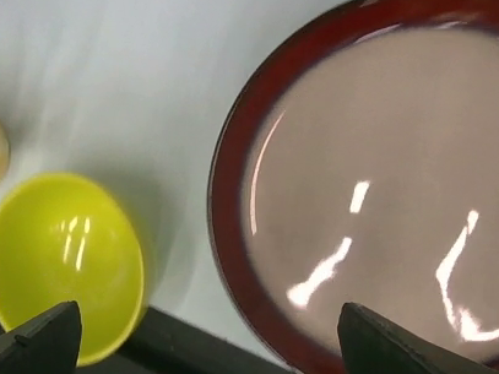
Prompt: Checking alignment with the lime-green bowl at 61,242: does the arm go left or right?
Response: left

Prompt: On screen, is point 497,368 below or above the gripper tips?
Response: below

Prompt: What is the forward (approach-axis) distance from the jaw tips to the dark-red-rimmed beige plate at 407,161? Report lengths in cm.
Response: 11.2 cm

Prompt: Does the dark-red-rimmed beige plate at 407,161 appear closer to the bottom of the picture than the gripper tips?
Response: no

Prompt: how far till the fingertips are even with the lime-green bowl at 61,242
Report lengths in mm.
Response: 119 mm

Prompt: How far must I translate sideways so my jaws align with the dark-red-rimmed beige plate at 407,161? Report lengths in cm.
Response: 10.6 cm to the right

